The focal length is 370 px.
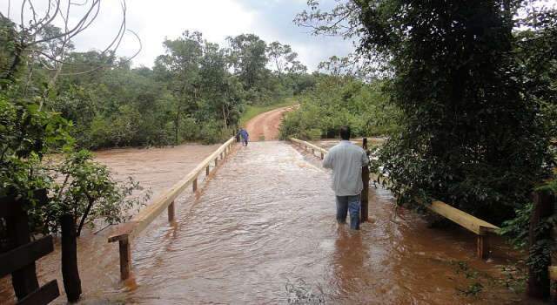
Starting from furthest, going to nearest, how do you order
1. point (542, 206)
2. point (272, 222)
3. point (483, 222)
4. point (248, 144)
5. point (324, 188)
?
point (248, 144)
point (324, 188)
point (272, 222)
point (483, 222)
point (542, 206)

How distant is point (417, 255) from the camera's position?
488 centimetres

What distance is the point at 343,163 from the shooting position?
223 inches

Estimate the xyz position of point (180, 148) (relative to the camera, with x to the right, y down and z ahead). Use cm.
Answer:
(-704, -28, 2641)

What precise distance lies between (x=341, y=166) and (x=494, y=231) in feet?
7.24

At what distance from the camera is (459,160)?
217 inches

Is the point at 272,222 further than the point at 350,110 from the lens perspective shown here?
No

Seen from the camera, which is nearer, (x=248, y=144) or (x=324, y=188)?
(x=324, y=188)

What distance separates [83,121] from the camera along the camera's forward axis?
25.2 meters

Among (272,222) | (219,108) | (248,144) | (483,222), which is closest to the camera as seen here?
(483,222)

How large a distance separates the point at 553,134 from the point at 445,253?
8.14 feet

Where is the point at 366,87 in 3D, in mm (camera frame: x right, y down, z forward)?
(1919, -1409, 7977)

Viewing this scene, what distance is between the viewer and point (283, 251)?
17.0 ft

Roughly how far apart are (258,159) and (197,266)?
1182 cm

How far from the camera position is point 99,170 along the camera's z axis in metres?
6.20

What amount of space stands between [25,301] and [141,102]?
27.4 metres

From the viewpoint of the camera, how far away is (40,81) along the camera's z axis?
3.59m

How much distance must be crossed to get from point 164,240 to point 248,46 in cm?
4953

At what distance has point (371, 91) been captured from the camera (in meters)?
7.92

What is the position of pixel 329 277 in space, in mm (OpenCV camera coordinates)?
(586, 1438, 4227)

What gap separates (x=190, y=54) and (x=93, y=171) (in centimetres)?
2362

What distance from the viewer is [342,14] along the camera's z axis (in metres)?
7.45

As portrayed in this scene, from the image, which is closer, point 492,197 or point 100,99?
point 492,197
